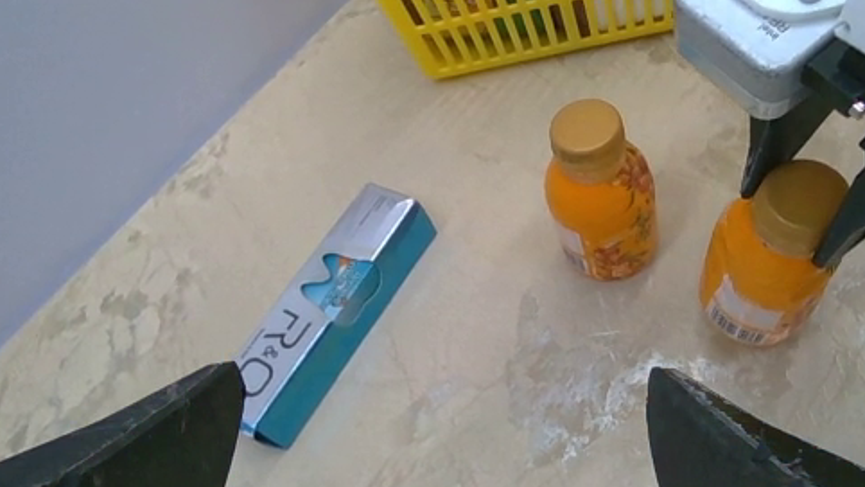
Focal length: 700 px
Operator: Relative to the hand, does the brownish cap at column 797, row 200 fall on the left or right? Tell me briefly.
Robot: Hmm, right.
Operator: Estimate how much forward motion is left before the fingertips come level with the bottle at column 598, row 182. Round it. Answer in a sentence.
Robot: That'd be 0.21 metres.
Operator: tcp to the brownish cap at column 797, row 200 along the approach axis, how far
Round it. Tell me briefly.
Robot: Looks like 0.15 metres.
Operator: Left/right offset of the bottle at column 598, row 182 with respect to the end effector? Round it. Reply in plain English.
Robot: Roughly 0.08 metres to the right for the bottle at column 598, row 182.
